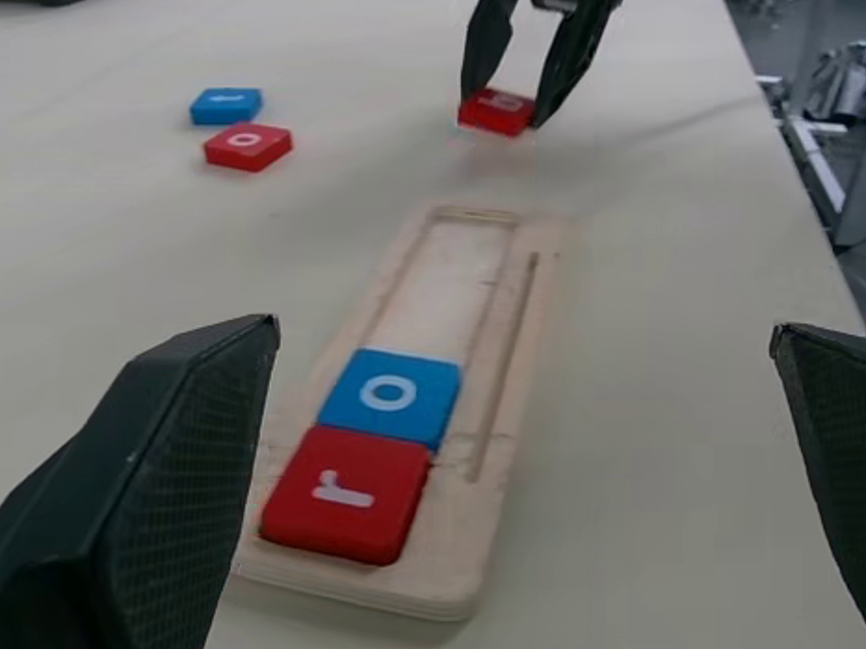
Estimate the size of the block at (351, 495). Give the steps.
Real size: about 3.3 cm
Edge pixels: (281, 480), (415, 509)
Size in the image = sqrt((415 - 281)^2 + (509 - 480)^2) = 137 px
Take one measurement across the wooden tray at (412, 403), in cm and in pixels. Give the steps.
Real size: about 6.1 cm
Edge pixels: (312, 380), (518, 427)
Size in the image = sqrt((518 - 312)^2 + (427 - 380)^2) = 211 px
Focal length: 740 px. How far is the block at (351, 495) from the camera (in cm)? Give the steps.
Distance from the camera = focal length * real size / size in the image = 740 * 3.3 / 137 = 17.8 cm
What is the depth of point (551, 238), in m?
0.286
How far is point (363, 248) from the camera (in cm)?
28.0
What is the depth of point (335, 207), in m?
0.308
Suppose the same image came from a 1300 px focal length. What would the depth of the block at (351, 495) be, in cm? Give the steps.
Distance from the camera = focal length * real size / size in the image = 1300 * 3.3 / 137 = 31.3 cm
